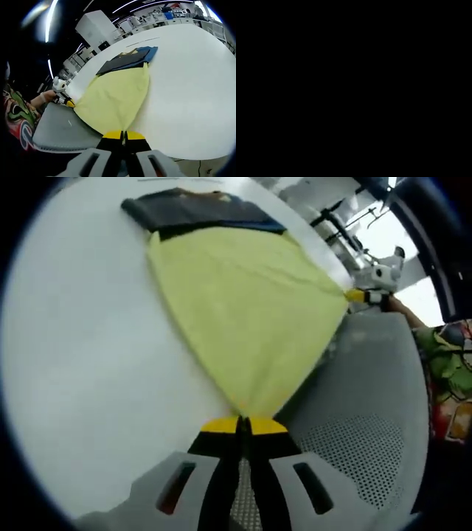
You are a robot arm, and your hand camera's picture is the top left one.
Camera-to-template at x=127, y=59 range? Tell me briefly. Answer: Maybe 0.338 metres.
Looking at this photo, what's the depth of pixel x=111, y=135? Tell me briefly. Answer: Pixel x=111, y=135 sits about 0.090 metres away.
Say the depth of pixel x=128, y=115. Tell me briefly. Answer: It's about 0.155 metres away.
Which one is farther, camera-wise: pixel x=175, y=133 or pixel x=77, y=110? Tell me briefly. Answer: Pixel x=77, y=110.
How far away from the viewer does pixel x=82, y=74 sit? Tell me briefly. Answer: Pixel x=82, y=74 sits about 0.891 metres away.
please estimate depth for pixel x=127, y=132
Tell me briefly. Answer: Maybe 0.098 metres.
What's the camera's distance to pixel x=108, y=62? Tell me briefly. Answer: It's about 0.440 metres away.
